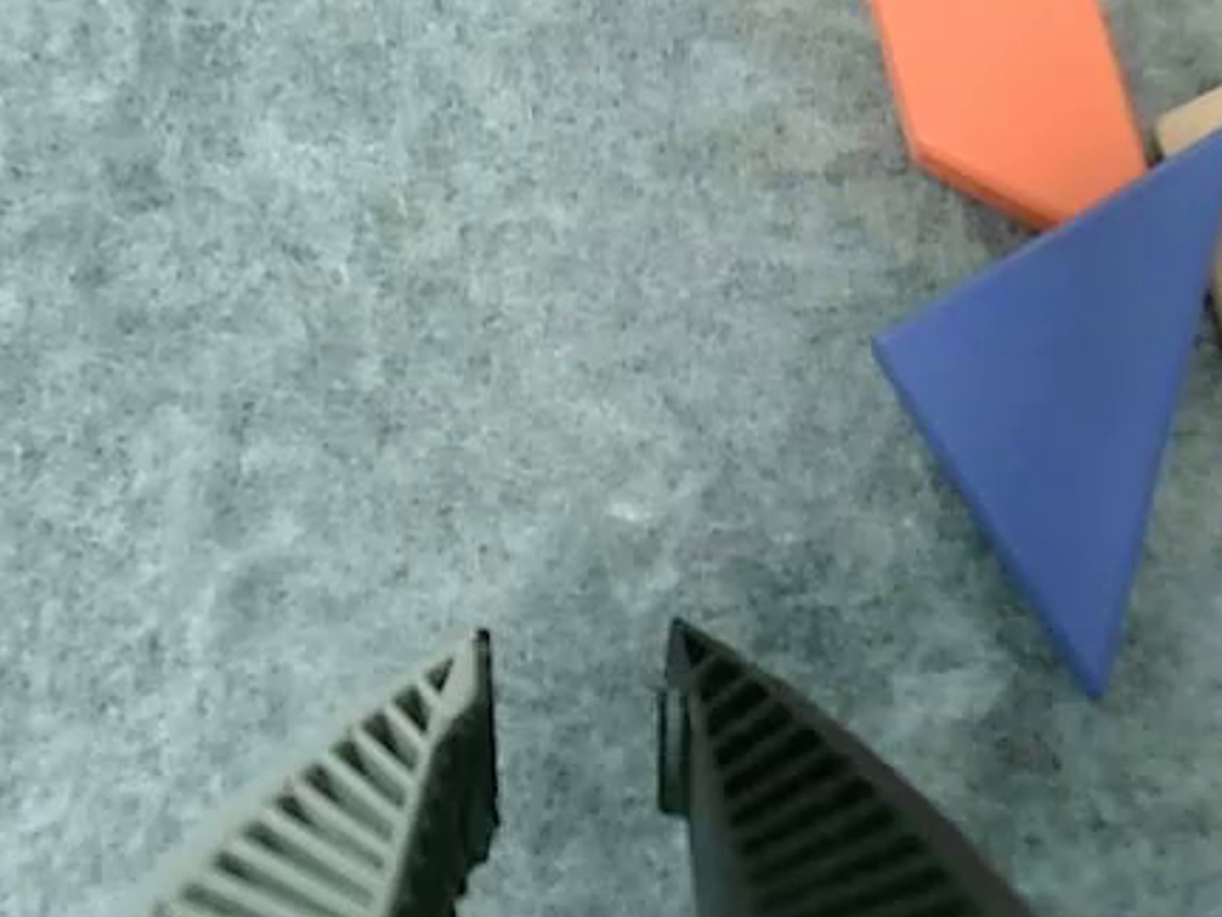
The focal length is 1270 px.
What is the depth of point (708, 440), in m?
0.157
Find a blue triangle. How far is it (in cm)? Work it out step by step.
Pixel: (1036, 377)
Edge pixels: (882, 337), (1172, 410)
Size in pixels = √((1172 − 882)² + (410 − 337)²) = 299 px
True size ≈ 3.3 cm
Distance from the camera = focal length × true size ÷ size in pixels = 1270 × 3.3 ÷ 299 = 14.0 cm
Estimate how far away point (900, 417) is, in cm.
15.6
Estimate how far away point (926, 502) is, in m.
0.154
